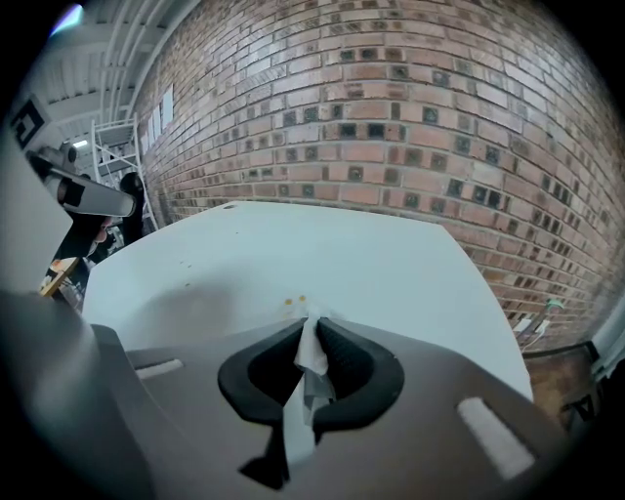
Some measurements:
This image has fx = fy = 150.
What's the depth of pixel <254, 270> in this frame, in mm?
188 mm.
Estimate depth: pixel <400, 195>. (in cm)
36.9 cm.
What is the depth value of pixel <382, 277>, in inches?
6.8 in.
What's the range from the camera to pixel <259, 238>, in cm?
27.2 cm.
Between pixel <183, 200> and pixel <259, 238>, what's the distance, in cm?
111.5 cm.
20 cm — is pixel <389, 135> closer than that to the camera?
No.
